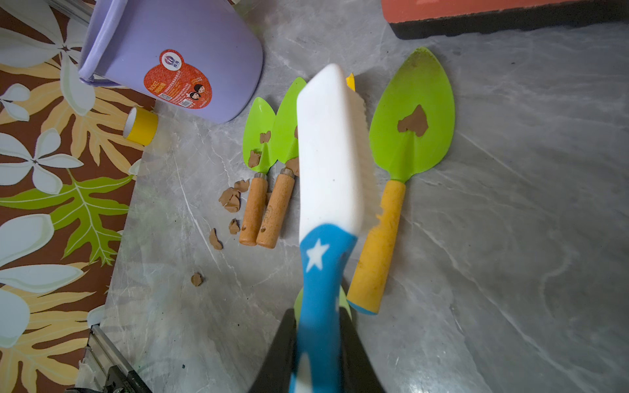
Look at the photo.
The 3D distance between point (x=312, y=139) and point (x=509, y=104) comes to 16.1 cm.
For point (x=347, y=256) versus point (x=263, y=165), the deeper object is point (x=263, y=165).
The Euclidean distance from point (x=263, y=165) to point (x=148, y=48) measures 17.5 cm.
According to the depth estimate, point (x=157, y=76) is 27.6 cm from the camera.
